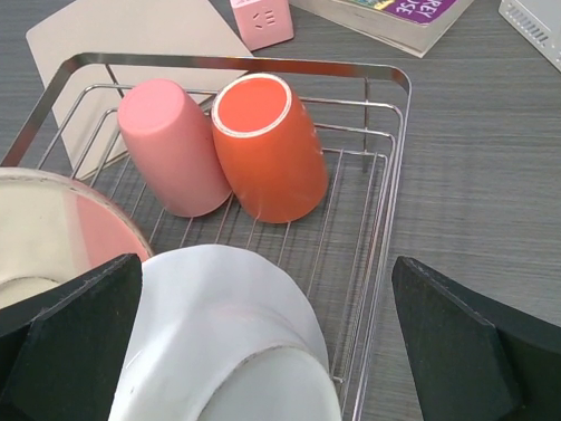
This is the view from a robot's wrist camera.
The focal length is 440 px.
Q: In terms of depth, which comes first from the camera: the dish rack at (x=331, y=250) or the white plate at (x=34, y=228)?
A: the white plate
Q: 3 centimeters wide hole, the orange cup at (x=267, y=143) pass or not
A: no
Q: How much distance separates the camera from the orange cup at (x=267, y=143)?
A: about 29.1 centimeters
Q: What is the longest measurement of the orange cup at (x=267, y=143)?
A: about 11.9 centimeters
